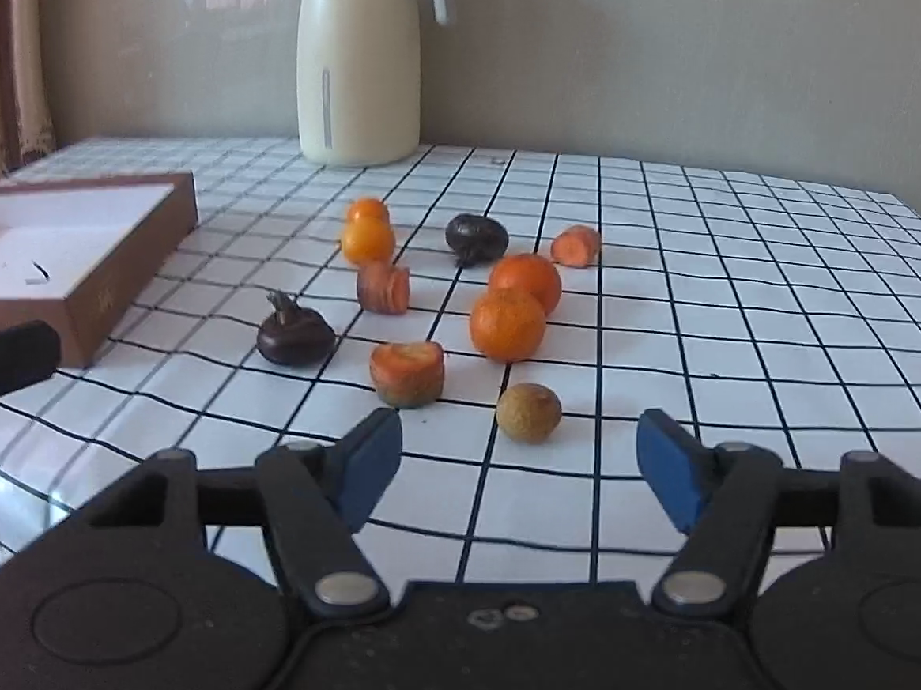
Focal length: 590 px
Prompt: Suppose the image were accidentally flipped horizontally. Would the cream thermos jug then show up to the left or right of the orange @ (507, 319)?
Response: right

Prompt: If we keep only the pixel columns to the right of the cream thermos jug's center, is the orange @ (507, 319)'s center kept?
Response: yes

Prompt: With pixel rows counted downward from the top edge, which has the larger row number, the dark wrinkled fruit @ (477, 241) or the cream thermos jug?
Response: the dark wrinkled fruit

Prompt: Which of the dark wrinkled fruit @ (477, 241) or the cream thermos jug would a wiper moving downward from the image's top border reach sooner?
Response: the cream thermos jug

Prompt: Moving at the same steady speed straight from the camera, which could the gripper reach first, the cream thermos jug or the orange @ (507, 319)?
Response: the orange

